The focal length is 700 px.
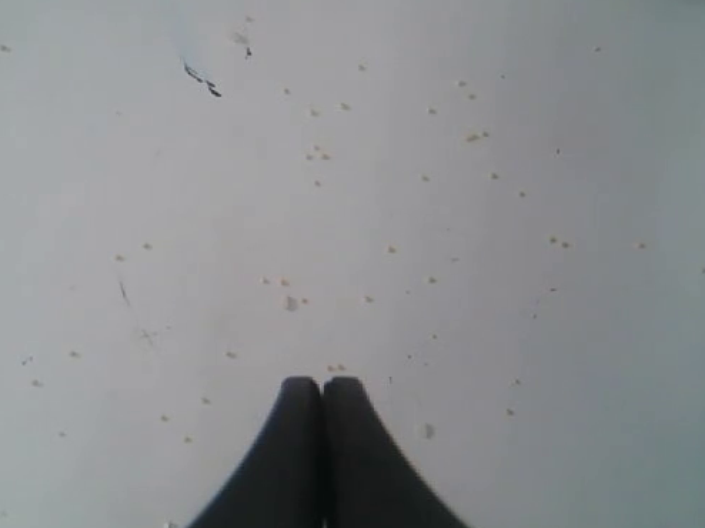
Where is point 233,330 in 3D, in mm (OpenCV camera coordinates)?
(-37, 21, 219)

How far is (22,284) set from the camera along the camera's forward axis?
0.209 m

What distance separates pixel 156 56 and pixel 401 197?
0.289ft

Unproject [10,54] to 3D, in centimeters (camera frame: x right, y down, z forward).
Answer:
(-10.2, -6.3, 20.5)

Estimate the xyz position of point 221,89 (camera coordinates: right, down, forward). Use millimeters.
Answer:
(-40, -54, 214)

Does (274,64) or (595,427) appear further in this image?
(595,427)

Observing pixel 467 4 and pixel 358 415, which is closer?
pixel 358 415

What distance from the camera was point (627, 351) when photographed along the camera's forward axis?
0.786 feet

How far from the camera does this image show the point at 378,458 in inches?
3.51

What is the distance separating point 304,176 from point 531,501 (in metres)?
0.129

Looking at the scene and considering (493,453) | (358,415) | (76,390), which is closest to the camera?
(358,415)

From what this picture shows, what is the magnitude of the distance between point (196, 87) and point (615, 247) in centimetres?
14.5

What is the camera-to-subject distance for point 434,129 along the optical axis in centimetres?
22.5

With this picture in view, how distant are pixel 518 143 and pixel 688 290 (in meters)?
0.075

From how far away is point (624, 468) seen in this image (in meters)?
0.242

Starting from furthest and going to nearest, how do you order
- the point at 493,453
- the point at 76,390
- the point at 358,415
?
the point at 493,453 → the point at 76,390 → the point at 358,415

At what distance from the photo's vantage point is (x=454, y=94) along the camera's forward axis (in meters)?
0.225

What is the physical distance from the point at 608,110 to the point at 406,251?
0.263 feet

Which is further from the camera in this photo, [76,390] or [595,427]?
[595,427]

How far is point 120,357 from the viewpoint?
0.215m

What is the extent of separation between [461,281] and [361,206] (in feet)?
0.134

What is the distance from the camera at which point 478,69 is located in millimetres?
226

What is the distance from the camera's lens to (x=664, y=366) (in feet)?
0.793
